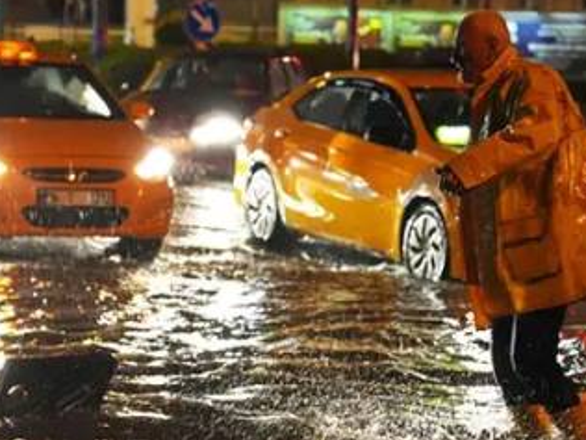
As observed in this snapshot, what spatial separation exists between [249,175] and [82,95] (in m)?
1.48

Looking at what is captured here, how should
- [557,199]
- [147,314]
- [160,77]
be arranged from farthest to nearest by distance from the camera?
[160,77], [147,314], [557,199]

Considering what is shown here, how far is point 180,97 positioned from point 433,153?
12.0 m

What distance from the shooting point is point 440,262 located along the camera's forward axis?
1472 cm

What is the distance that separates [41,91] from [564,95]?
9.08 meters

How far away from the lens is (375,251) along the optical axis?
51.4 feet

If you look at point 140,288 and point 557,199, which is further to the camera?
point 140,288

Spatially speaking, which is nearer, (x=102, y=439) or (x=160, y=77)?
(x=102, y=439)

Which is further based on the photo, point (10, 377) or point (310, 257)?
point (310, 257)

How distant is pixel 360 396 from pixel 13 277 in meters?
5.07

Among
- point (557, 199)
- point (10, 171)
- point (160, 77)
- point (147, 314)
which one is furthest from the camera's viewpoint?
point (160, 77)

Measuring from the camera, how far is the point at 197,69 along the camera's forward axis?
27243 millimetres

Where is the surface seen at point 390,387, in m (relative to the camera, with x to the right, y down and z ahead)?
(0.46, 0.79, 10.59)

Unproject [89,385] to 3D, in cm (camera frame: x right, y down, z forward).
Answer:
(-89, 72, 975)

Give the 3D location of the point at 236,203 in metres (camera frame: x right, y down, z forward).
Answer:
(-0.50, -0.15, 19.53)

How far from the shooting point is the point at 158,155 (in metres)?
16.4

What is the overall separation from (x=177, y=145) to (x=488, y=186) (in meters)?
18.5

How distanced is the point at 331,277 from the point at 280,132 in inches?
88.7

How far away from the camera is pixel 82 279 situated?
1490cm

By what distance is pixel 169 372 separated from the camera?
431 inches

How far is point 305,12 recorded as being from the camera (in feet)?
164

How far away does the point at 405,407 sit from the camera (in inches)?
393

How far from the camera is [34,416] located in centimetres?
958
